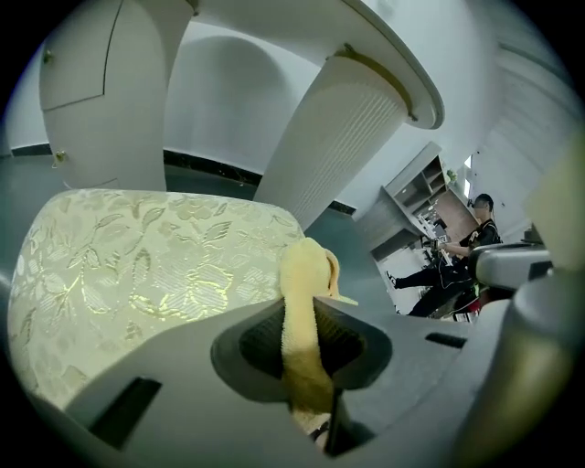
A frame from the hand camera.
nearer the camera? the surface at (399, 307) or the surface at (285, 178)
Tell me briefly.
The surface at (285, 178) is in front.
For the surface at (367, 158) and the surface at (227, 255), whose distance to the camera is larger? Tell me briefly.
I think the surface at (367, 158).
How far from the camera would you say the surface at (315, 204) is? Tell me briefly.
About 459mm from the camera.
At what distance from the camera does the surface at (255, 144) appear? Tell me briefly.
669mm or so.
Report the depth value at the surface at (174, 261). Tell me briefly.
About 81mm from the camera.
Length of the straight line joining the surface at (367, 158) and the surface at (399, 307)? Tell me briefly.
Looks like 1980mm.
